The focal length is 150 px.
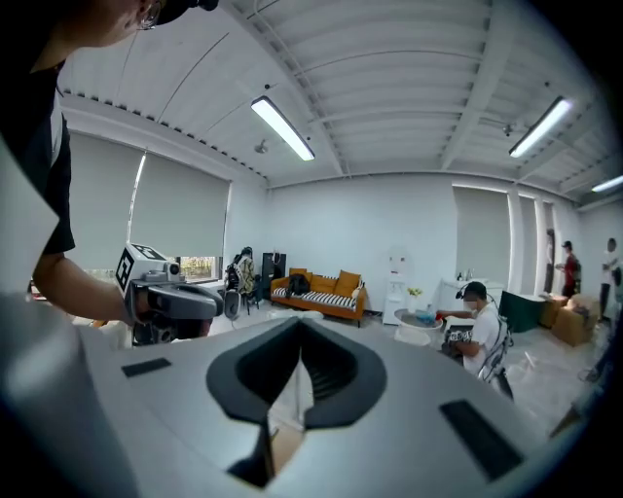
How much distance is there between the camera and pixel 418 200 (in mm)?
2316

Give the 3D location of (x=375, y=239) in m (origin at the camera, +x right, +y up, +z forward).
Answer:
(1.344, 0.128, 2.659)

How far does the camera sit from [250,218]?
11.288ft

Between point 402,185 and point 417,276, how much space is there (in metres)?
1.767

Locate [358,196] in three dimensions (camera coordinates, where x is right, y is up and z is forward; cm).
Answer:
(109.3, 101.4, 282.1)

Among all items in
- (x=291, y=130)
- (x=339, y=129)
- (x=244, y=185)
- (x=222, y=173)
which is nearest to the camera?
(x=291, y=130)

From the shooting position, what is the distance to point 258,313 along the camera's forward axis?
8.288ft

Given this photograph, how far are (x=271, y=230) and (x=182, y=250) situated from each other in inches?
81.93

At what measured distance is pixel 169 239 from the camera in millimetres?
1963

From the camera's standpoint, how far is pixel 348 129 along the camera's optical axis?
1.781m

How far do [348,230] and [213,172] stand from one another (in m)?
2.942

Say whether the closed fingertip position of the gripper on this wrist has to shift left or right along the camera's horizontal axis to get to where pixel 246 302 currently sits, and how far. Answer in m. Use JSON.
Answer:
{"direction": "left", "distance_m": 1.110}

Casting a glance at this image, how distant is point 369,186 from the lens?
273.2 cm

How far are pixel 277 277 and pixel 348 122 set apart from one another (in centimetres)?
329.2

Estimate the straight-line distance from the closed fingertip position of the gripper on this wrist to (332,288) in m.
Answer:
2.833

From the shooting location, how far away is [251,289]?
2502mm

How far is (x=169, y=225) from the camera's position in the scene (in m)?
1.934

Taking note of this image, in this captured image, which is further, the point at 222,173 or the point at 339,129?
the point at 222,173

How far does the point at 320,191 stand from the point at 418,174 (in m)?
2.079

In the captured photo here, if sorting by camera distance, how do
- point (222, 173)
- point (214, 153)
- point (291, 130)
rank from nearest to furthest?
point (291, 130) < point (214, 153) < point (222, 173)

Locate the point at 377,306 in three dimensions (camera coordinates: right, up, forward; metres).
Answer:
(1.392, -1.174, 2.557)

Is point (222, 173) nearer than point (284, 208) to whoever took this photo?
Yes

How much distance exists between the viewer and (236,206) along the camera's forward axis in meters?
3.029

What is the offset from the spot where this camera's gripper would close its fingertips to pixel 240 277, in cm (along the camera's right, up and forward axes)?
(-106.6, -47.0, 219.8)

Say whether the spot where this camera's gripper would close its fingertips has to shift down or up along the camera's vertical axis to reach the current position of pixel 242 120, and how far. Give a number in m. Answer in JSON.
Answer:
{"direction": "up", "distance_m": 1.851}

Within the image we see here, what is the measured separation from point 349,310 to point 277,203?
9.730 ft

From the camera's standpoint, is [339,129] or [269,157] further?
[269,157]
